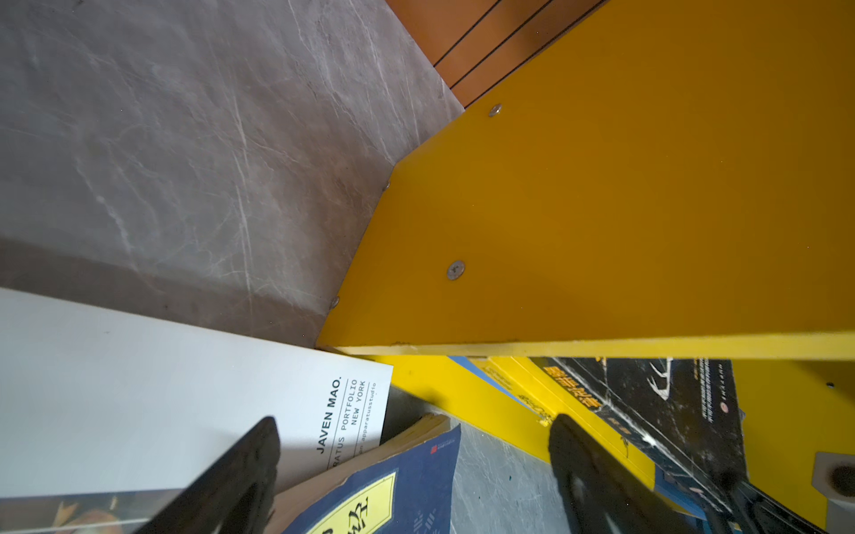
Question: Someone faces the lens and wants the yellow book at pixel (x=515, y=371). Starting from the larger white book at pixel (x=132, y=397), which way should they reach, their left or right?
Answer: left

Question: Pushing it away from the image centre, which direction does the larger white book at pixel (x=132, y=397) go: right or left?
Answer: left

